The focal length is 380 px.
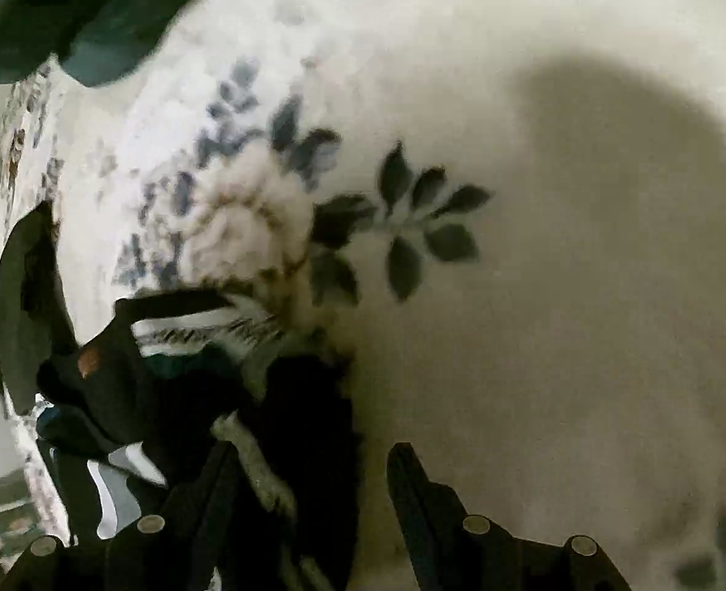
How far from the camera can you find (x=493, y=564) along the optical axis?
0.053 metres

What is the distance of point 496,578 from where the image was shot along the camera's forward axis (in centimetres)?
4.9

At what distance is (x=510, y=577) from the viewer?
0.049 meters

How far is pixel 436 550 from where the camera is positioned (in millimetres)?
59

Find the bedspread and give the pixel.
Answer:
(530,306)

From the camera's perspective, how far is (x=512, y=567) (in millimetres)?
51

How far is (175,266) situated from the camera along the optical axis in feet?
0.638
